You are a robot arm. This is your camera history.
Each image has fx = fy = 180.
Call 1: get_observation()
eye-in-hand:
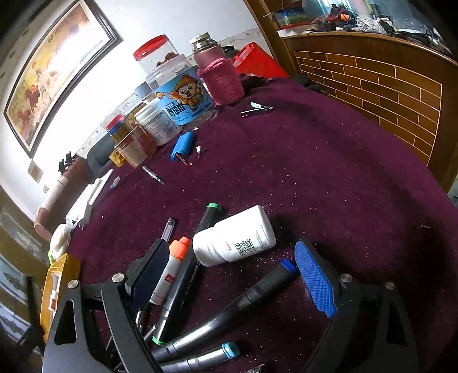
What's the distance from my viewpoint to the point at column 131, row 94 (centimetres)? 125.2 cm
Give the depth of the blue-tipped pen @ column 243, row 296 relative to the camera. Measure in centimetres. 10.1 cm
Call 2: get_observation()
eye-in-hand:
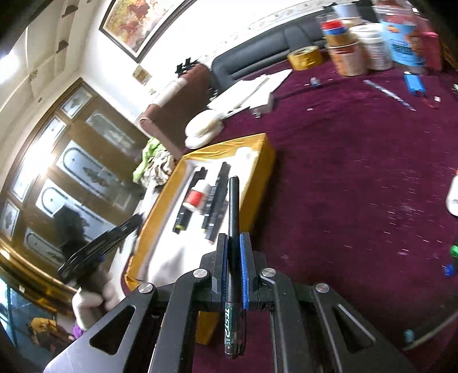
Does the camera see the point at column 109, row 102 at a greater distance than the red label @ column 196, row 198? yep
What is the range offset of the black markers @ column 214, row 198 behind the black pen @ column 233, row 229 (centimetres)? 16.2 cm
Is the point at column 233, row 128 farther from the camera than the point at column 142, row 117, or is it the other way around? the point at column 142, row 117
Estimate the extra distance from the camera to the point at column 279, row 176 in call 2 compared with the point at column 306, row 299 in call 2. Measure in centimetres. 18.1 cm
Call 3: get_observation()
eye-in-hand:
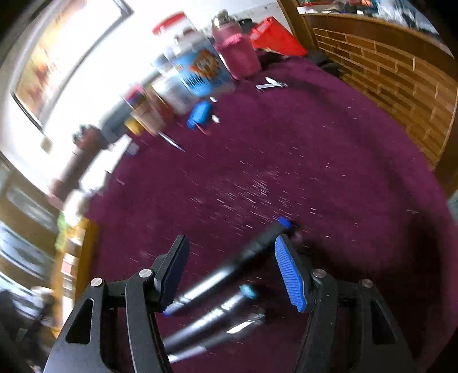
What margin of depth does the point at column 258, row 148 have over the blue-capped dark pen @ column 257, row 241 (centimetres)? 7.0 cm
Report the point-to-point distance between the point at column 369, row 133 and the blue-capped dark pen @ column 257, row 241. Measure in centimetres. 16.6 cm
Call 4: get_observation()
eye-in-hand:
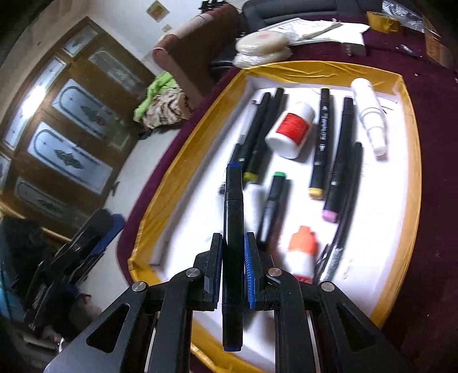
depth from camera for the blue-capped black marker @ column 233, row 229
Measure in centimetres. 11.9 cm
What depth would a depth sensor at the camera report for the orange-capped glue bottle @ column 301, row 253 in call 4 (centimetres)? 10.9 cm
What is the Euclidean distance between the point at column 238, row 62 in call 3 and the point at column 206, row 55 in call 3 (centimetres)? 7.4 cm
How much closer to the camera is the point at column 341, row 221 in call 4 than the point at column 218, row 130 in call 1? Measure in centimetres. 18.6 cm
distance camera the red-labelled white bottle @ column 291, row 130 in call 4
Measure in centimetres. 14.0 cm
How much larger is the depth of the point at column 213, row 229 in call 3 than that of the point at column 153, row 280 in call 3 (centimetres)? 10.4 cm
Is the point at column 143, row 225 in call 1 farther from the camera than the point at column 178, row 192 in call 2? nope
